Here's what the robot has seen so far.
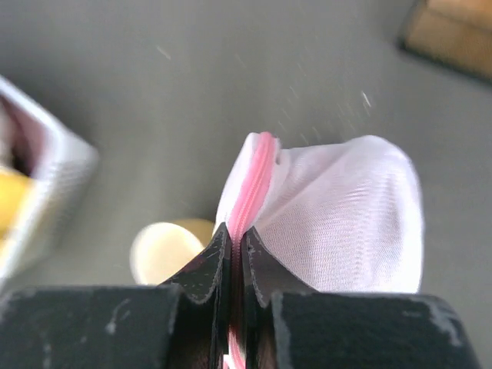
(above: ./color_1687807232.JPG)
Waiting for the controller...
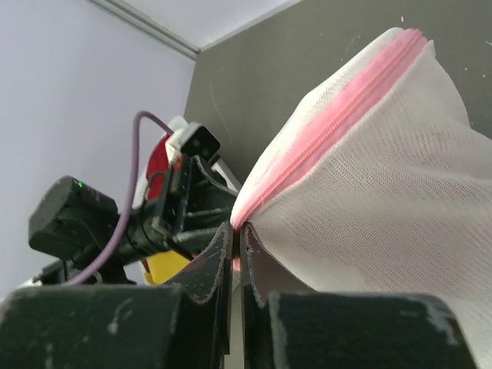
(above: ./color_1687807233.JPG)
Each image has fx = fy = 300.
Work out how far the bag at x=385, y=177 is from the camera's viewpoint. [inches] 6.1 inches
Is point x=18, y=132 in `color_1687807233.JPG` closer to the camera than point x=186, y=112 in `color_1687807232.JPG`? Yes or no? No
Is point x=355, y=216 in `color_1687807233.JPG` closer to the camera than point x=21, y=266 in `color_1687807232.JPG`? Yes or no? Yes
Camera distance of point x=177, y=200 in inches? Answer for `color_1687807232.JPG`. 16.4 inches
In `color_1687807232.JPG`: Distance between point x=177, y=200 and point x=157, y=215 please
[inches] 1.5 inches
